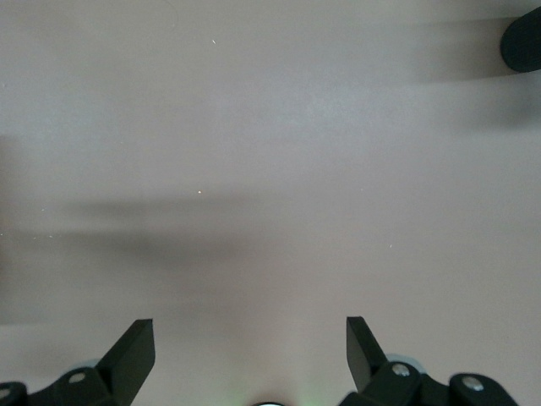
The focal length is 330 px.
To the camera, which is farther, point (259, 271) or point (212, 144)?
point (259, 271)

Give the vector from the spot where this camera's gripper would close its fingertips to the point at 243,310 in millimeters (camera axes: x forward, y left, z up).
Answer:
(509, 48, -159)

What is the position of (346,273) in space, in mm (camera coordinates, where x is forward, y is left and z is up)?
(655, -147, -139)

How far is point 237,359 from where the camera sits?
2.278 ft

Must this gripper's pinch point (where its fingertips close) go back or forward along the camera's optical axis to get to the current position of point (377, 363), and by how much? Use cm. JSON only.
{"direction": "back", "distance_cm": 4.9}

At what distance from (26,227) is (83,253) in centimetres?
12.0

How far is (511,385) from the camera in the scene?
2.290 ft

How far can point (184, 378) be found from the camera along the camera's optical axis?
27.73 inches

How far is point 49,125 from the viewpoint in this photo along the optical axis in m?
0.61

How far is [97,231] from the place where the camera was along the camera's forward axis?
0.65m

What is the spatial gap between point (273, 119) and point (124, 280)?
1.438ft

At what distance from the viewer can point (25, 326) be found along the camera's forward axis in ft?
2.25

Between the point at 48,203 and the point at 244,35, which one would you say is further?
the point at 48,203

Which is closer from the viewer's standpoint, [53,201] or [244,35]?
[244,35]

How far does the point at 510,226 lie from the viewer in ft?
2.08

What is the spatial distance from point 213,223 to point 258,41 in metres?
0.34

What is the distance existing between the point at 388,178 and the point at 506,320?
0.40 meters

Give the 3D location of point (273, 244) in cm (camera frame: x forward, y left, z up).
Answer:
(64.6, -0.2, -8.0)

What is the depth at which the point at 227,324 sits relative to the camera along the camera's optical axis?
67.9 centimetres

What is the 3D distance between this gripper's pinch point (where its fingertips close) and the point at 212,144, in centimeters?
49.0

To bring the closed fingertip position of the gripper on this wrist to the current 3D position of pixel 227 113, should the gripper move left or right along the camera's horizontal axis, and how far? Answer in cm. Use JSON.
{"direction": "left", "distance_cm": 7.1}

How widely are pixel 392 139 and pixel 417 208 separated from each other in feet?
0.46

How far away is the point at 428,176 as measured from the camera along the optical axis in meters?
0.62

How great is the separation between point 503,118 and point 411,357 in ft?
1.67

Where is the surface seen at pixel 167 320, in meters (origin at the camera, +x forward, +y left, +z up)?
(0.679, 0.219, -0.243)
